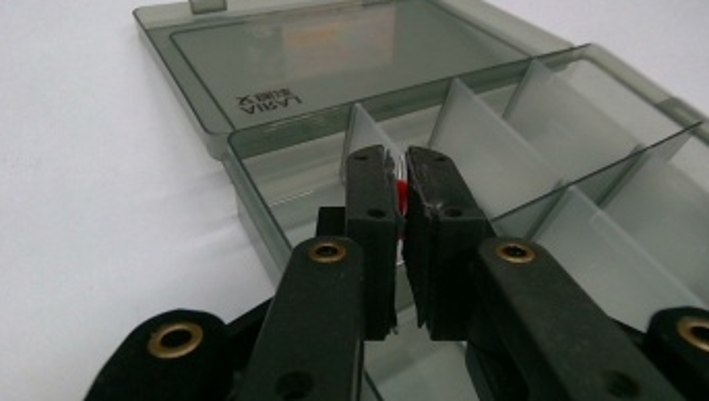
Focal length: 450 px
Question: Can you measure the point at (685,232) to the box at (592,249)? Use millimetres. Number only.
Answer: 50

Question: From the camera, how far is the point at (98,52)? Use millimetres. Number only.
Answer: 225

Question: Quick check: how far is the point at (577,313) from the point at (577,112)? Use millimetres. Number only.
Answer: 157

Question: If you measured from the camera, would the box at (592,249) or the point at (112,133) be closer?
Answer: box at (592,249)

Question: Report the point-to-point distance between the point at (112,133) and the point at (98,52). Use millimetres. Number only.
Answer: 62

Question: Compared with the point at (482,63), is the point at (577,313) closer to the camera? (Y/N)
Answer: Y.

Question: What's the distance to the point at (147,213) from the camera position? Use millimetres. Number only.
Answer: 168

